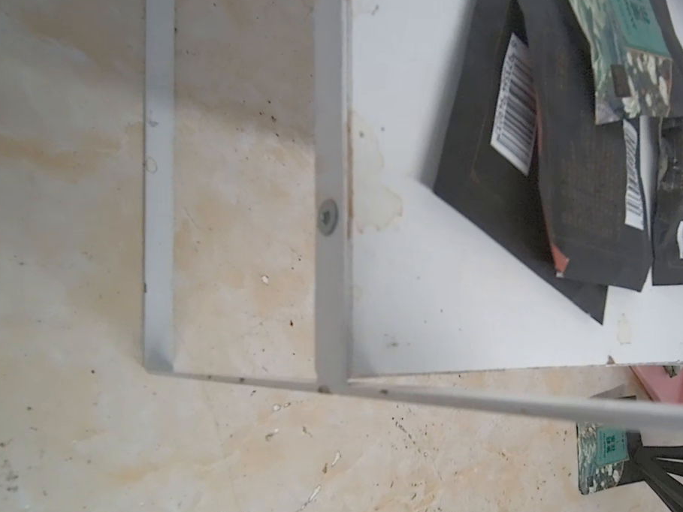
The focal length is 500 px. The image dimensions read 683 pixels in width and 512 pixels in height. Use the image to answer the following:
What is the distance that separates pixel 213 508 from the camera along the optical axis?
247mm

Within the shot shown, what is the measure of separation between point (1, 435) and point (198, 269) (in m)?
0.098

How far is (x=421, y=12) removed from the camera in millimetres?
135

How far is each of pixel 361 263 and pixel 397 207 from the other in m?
0.017

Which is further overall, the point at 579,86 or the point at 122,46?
the point at 122,46

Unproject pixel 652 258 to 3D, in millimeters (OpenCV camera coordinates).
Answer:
(123, 1, 184)

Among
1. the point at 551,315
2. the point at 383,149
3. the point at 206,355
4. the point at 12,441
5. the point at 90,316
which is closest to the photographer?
the point at 383,149

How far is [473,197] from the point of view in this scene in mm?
133

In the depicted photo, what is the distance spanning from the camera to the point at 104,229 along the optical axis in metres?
0.243

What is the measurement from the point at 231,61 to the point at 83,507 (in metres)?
0.207

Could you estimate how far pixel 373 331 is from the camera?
11.6cm

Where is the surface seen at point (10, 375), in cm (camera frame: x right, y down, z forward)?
(-12.6, 4.6, 21.7)

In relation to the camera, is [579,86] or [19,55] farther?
[19,55]

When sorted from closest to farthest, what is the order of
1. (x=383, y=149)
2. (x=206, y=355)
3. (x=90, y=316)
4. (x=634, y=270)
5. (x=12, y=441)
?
1. (x=383, y=149)
2. (x=634, y=270)
3. (x=12, y=441)
4. (x=90, y=316)
5. (x=206, y=355)

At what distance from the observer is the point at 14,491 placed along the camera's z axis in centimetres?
21.1

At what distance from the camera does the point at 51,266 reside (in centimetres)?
23.0

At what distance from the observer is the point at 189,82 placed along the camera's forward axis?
27.2 centimetres

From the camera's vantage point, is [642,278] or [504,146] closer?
[504,146]

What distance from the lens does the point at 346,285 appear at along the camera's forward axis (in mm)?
115

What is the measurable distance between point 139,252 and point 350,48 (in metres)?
0.162

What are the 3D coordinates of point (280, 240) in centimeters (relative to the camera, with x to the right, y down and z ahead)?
(-3.0, -0.6, 28.7)

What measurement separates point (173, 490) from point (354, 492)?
0.102 meters

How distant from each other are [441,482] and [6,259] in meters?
0.262
